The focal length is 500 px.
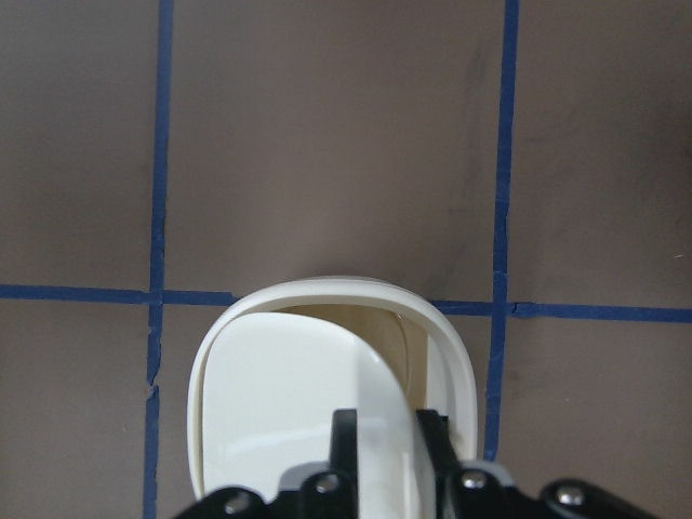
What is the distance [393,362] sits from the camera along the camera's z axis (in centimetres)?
24.8

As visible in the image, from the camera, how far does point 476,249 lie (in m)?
0.352

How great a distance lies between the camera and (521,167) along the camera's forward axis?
0.350 metres

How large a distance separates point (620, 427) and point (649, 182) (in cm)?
17.4

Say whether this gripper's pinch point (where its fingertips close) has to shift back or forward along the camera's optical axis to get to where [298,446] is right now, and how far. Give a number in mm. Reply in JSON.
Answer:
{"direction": "forward", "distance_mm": 50}

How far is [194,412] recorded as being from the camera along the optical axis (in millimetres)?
228

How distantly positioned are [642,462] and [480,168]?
23.9cm

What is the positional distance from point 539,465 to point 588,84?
270 mm

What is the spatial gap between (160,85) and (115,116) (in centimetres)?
3.9

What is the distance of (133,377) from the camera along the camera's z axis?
0.360 m

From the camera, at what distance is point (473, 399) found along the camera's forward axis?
0.731 feet

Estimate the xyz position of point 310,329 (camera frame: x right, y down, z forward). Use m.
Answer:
(-0.015, 0.027, 0.203)

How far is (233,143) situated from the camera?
35.3 cm

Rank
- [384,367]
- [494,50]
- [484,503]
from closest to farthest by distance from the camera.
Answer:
[484,503], [384,367], [494,50]

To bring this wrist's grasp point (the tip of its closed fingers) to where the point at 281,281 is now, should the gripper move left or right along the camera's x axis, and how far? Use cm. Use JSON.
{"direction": "left", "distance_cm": 5.9}

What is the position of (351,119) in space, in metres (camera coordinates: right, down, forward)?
(0.003, -0.099, 0.351)

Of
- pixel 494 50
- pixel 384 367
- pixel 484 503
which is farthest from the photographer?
pixel 494 50

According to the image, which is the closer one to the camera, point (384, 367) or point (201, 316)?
point (384, 367)

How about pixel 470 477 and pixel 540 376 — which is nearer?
pixel 470 477

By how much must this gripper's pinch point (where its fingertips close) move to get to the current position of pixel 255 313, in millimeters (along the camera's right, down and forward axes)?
(-51, -36, 51)

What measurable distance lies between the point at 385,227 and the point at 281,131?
9.9cm

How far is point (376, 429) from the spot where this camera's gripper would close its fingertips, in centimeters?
2.8

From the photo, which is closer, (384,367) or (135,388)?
(384,367)

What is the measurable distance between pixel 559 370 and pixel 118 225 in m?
0.329

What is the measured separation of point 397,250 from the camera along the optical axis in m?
0.353

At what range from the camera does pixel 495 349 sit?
1.164 feet

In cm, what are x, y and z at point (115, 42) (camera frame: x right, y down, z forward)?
(-16.3, -15.3, 35.1)
